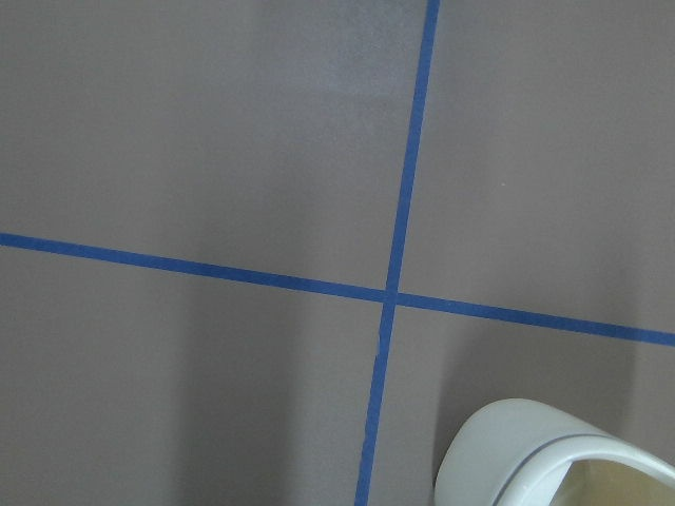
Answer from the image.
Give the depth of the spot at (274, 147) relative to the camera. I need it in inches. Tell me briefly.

Close to 15.7 in.

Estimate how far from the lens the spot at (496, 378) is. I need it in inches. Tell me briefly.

Estimated at 15.2 in.

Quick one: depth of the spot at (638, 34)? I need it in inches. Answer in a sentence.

It's roughly 15.9 in from the lens.

